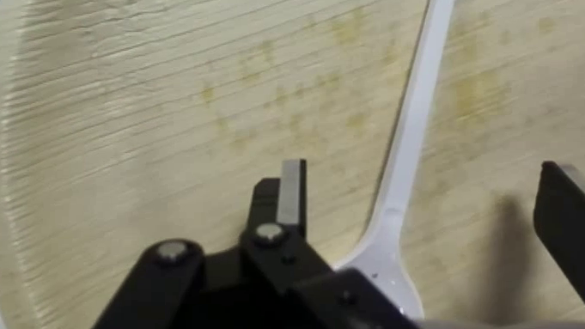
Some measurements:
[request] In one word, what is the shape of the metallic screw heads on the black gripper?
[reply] Round
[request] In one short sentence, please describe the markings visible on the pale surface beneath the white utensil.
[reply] The surface bears fine, roughly parallel lines and scattered yellowish spots.
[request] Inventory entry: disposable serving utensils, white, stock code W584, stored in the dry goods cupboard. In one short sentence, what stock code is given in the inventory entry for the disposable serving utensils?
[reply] The stock code given is W584.
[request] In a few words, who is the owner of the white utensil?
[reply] The photo cannot show that.
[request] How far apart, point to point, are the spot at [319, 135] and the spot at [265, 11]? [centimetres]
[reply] ~4.1 cm.
